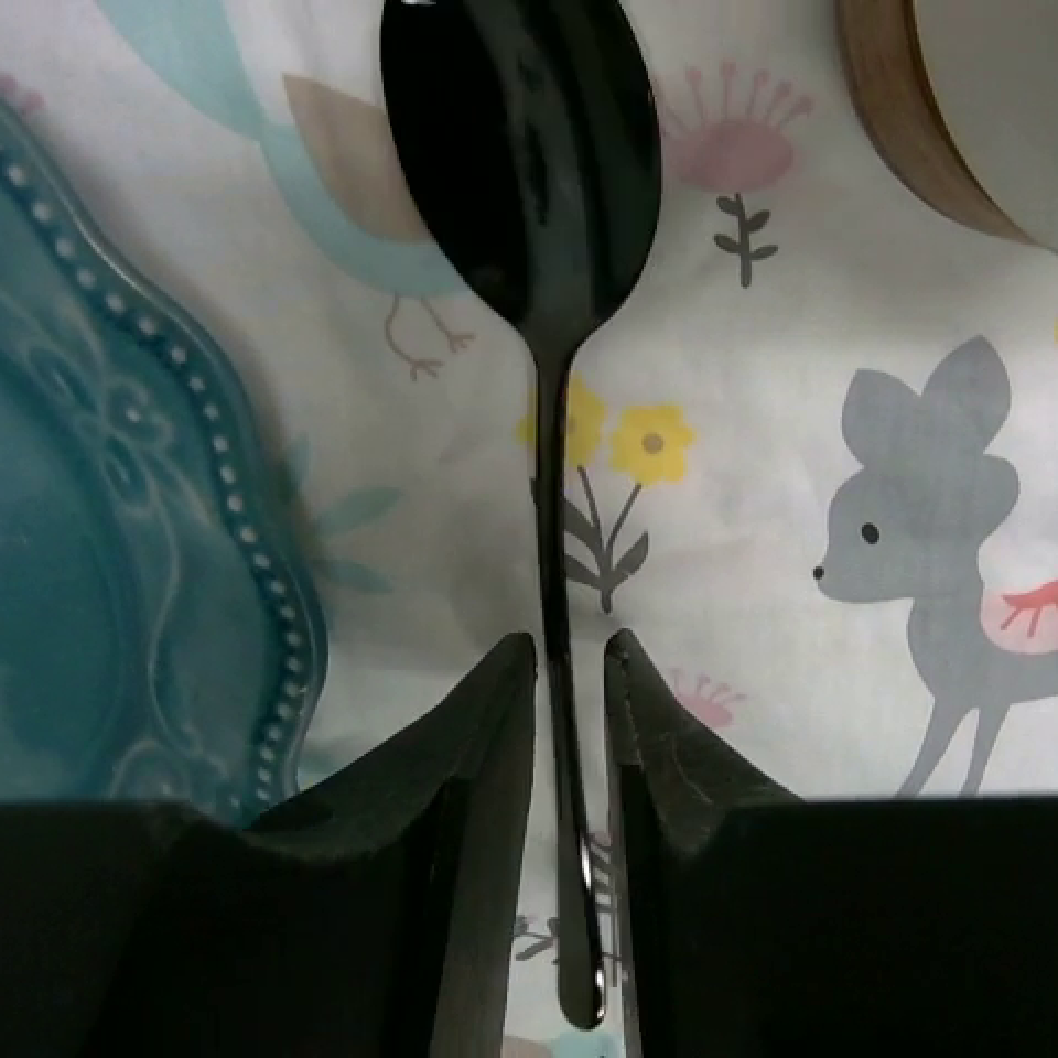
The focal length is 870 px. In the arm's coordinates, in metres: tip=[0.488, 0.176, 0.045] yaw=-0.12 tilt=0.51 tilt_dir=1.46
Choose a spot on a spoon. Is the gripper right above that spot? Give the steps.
Spoon: at (519, 100)
Spot straight below the gripper: (570, 633)
Error right in the picture ≈ -0.004 m
Error up in the picture ≈ 0.085 m
Picture right, in the arm's axes = (cos(yaw), sin(yaw)) = (cos(-0.12), sin(-0.12)) = (0.993, -0.120)
Picture up, in the arm's axes = (-sin(yaw), cos(yaw)) = (0.120, 0.993)
Move = error right · picture right + error up · picture up = -0.004 · (0.993, -0.120) + 0.085 · (0.120, 0.993) = (0.006, 0.085) m
New position = tip + move = (0.488, 0.176) + (0.006, 0.085) = (0.494, 0.261) m
Distance to move = √(0.006² + 0.085²) = 0.085 m
Lined up (within 0.02 m)? 0.085 ≥ 0.02, so no
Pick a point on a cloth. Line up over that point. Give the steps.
Cloth: at (867, 391)
Spot straight below the gripper: (570, 633)
Error right in the picture ≈ 0.048 m
Error up in the picture ≈ 0.043 m
Picture right, in the arm's axes = (cos(yaw), sin(yaw)) = (cos(-0.12), sin(-0.12)) = (0.993, -0.120)
Picture up, in the arm's axes = (-sin(yaw), cos(yaw)) = (0.120, 0.993)
Move = error right · picture right + error up · picture up = 0.048 · (0.993, -0.120) + 0.043 · (0.120, 0.993) = (0.053, 0.037) m
New position = tip + move = (0.488, 0.176) + (0.053, 0.037) = (0.541, 0.213) m
Distance to move = √(0.053² + 0.037²) = 0.065 m
Lined up to begin with (within 0.02 m)? 0.065 ≥ 0.02, so no
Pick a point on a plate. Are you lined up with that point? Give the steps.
Plate: at (106, 633)
Spot straight below the gripper: (570, 633)
Error right in the picture ≈ -0.080 m
Error up in the picture ≈ 0.003 m
Picture right, in the arm's axes = (cos(yaw), sin(yaw)) = (cos(-0.12), sin(-0.12)) = (0.993, -0.120)
Picture up, in the arm's axes = (-sin(yaw), cos(yaw)) = (0.120, 0.993)
Move = error right · picture right + error up · picture up = -0.080 · (0.993, -0.120) + 0.003 · (0.120, 0.993) = (-0.079, 0.013) m
New position = tip + move = (0.488, 0.176) + (-0.079, 0.013) = (0.409, 0.189) m
Distance to move = √((-0.079)² + 0.013²) = 0.080 m
Lined up (within 0.02 m)? 0.080 ≥ 0.02, so no
